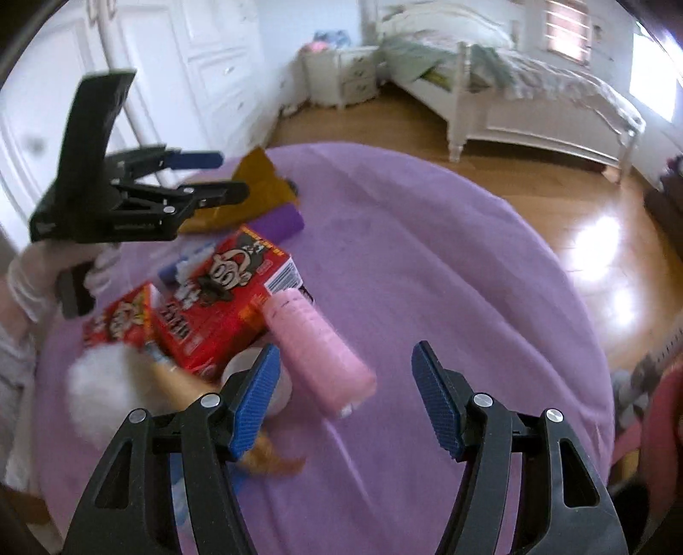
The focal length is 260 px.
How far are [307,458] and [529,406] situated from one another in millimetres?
129

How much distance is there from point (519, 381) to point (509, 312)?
0.047 m

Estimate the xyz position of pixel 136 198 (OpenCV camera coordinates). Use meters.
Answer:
(-0.130, -0.056, 0.124)

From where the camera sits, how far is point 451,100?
1.088 meters

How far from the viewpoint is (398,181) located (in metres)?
0.242

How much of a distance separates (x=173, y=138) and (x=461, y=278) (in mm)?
803

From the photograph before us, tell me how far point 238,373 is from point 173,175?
727 millimetres

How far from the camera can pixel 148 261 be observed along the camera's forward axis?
22.8 cm

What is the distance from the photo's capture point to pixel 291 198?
0.725ft

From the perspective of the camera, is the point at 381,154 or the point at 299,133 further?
the point at 299,133

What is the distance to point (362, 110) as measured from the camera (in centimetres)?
188.7

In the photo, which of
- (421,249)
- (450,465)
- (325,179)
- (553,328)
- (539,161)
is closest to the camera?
(450,465)

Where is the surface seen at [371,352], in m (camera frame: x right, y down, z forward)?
(0.018, 0.038, 0.151)

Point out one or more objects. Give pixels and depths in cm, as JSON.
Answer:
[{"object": "pink bottle", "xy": [315, 341], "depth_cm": 13.4}, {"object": "red snack box", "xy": [226, 290], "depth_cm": 15.0}]

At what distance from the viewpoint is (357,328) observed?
0.161m

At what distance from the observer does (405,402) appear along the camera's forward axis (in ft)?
0.431

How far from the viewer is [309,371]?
0.425 feet

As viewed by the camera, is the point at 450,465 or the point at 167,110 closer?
the point at 450,465
